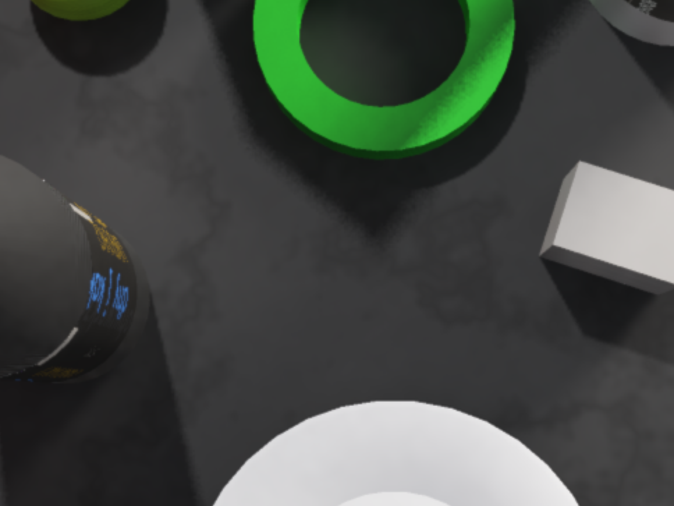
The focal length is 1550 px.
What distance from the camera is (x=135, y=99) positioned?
704 millimetres

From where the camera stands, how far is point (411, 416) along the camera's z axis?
672 millimetres

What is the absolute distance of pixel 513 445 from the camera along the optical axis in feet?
2.195

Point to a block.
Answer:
(623, 229)

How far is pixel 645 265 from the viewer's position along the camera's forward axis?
2.103 ft

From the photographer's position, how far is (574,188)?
25.38 inches

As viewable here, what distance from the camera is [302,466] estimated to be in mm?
674

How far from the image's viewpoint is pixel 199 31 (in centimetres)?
70.6

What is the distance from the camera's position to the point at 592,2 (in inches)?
27.64
